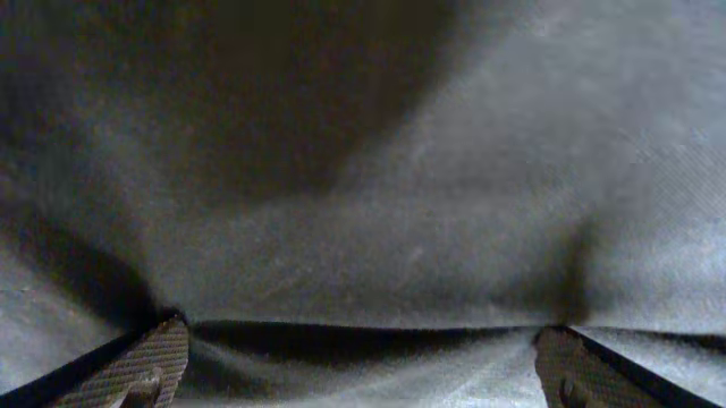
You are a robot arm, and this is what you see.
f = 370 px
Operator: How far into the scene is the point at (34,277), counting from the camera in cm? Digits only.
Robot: 8.8
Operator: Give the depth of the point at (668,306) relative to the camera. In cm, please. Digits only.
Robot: 8.9
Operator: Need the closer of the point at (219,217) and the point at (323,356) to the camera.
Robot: point at (219,217)
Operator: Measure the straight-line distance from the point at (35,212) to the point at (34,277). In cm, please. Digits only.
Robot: 2.2
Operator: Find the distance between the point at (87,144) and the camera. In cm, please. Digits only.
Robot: 6.7
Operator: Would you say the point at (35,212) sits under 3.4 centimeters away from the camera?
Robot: Nope.
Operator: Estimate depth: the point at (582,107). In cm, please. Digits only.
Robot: 6.2
